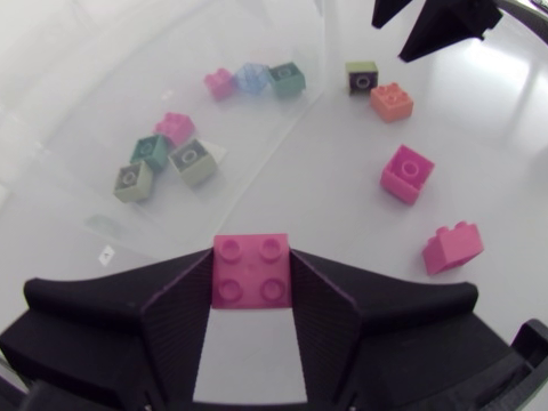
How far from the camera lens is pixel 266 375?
139mm

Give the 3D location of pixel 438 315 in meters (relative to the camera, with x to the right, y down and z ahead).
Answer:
(0.033, 0.022, 0.041)

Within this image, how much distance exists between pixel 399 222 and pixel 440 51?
28.0 cm

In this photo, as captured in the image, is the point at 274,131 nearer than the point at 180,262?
No

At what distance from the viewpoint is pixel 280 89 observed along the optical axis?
243 mm

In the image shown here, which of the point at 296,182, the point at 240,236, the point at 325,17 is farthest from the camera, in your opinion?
the point at 325,17

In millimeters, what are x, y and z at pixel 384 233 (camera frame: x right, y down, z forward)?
(78, 20, 170)

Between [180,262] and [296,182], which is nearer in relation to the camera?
[180,262]

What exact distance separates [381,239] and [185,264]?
5.44 inches

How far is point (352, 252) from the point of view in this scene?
16.9 centimetres

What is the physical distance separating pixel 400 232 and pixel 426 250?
0.080ft

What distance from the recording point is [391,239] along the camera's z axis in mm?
167

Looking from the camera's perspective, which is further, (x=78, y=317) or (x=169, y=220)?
(x=169, y=220)

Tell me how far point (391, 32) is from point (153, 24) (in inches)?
20.96

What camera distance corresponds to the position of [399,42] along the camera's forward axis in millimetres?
281

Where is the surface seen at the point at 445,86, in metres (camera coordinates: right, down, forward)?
(0.202, -0.130, 0.226)

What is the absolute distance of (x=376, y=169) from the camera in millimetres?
196

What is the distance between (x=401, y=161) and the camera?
177 mm

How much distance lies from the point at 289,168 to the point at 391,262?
0.11 m

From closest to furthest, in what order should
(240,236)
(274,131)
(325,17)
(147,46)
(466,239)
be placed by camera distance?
(240,236) → (466,239) → (274,131) → (325,17) → (147,46)

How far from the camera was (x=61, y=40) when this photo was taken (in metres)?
0.30

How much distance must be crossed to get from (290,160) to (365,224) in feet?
0.27

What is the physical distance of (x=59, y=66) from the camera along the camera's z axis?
325 millimetres
